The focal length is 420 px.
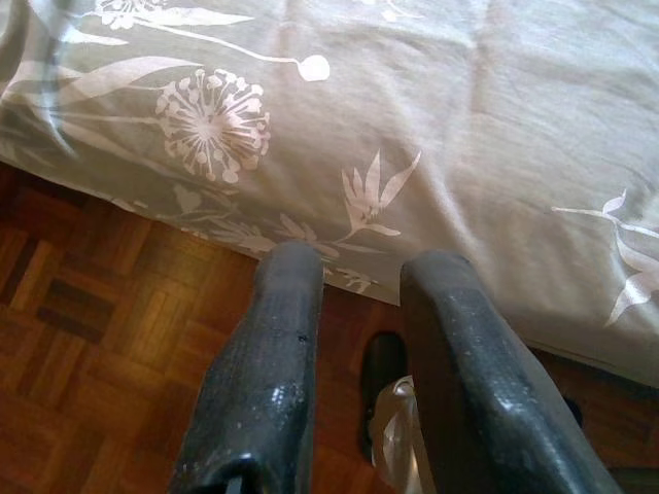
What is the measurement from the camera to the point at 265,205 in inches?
12.34

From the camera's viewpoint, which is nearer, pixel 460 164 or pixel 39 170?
pixel 460 164

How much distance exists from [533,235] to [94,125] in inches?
12.79

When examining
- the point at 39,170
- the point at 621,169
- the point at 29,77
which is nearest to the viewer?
the point at 621,169

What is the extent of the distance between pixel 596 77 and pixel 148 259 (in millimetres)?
693

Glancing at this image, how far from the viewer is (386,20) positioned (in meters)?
0.28

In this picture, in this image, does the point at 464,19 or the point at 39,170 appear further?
the point at 39,170

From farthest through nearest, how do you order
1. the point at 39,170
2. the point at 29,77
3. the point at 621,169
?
the point at 39,170 → the point at 29,77 → the point at 621,169

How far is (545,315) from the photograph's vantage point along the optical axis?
290 mm

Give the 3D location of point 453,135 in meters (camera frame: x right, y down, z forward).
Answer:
(0.083, -0.075, 0.272)

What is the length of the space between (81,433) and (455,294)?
2.726 feet

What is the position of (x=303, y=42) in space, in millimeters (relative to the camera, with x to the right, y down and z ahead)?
(-18, -142, 283)

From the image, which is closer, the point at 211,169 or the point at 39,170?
the point at 211,169

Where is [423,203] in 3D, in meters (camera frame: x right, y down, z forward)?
(0.064, -0.030, 0.278)

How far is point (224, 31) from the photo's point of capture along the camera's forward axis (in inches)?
11.36

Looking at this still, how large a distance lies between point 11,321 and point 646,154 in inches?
36.45

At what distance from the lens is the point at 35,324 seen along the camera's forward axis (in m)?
0.73

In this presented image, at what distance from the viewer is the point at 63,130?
31.4 centimetres

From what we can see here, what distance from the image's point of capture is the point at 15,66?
0.30 m

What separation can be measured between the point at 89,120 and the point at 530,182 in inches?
12.52

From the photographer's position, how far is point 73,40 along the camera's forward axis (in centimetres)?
29.5

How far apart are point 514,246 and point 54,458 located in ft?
2.67

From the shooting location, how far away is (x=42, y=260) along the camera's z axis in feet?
2.45
